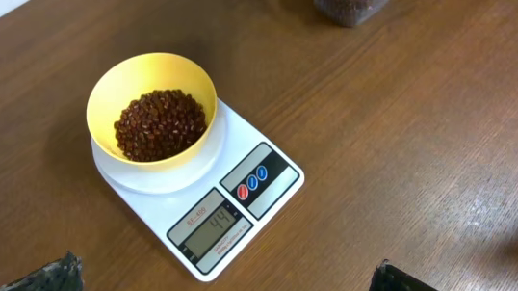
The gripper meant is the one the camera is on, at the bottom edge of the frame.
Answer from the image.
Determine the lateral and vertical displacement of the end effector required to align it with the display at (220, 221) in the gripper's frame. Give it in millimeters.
It's 9 mm left and 110 mm down in the gripper's frame.
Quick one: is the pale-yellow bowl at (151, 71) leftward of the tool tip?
yes
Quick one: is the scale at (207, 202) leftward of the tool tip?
yes
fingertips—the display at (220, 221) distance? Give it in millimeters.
215 mm.
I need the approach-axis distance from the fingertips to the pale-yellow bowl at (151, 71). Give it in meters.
0.254 m forward.
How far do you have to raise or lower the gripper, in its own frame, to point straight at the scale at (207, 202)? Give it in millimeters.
The up/down move of the end effector in its own frame that lines it up with the scale at (207, 202) is 97 mm down.
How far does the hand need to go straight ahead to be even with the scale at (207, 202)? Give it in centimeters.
Still 19.6 cm.
